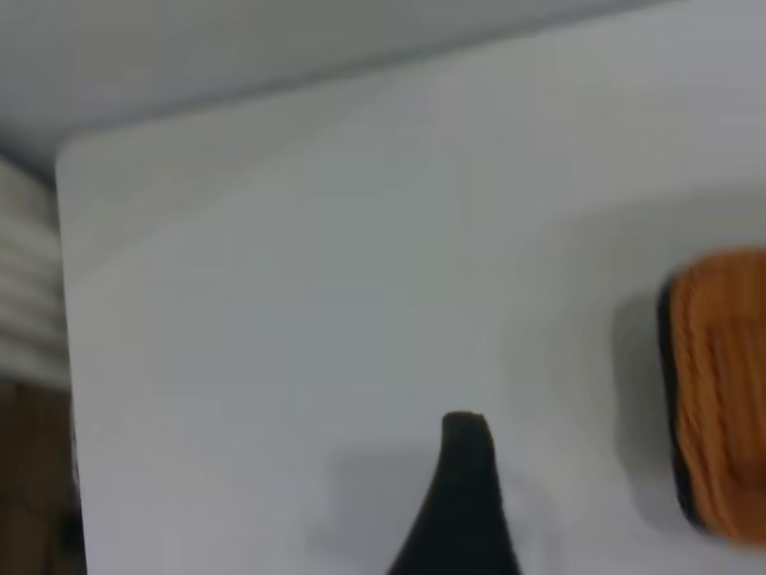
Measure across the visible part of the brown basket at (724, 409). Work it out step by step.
Actual size ~ 19.7 cm
Edges: (711, 254), (711, 533)
Size in the image = 533 - 254 = 279 px
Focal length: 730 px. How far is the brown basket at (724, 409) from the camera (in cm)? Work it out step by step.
Depth = focal length * actual size / size in the image = 730 * 19.7 / 279 = 51.5 cm
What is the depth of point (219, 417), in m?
0.641
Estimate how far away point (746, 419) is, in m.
0.553
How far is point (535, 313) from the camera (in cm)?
63.6
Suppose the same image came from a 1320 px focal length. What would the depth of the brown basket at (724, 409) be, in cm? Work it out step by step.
Depth = focal length * actual size / size in the image = 1320 * 19.7 / 279 = 93.2 cm
